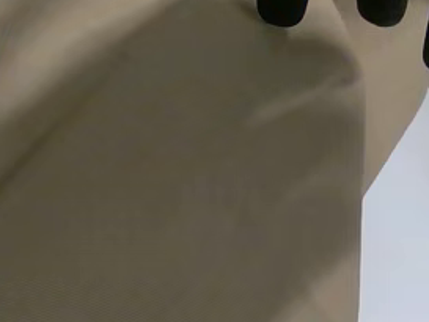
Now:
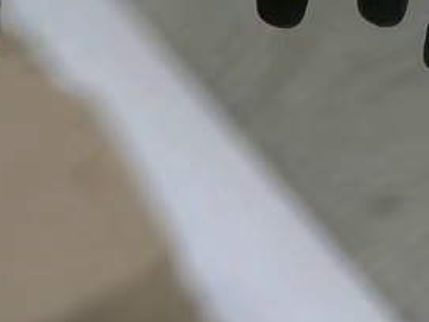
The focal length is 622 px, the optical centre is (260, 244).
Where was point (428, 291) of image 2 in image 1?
out of view
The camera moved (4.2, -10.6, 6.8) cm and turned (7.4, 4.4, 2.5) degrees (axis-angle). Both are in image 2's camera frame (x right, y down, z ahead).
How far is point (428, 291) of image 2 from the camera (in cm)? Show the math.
In image 1: out of view, so can't triangulate
Depth by eye ≈ 61.8 cm
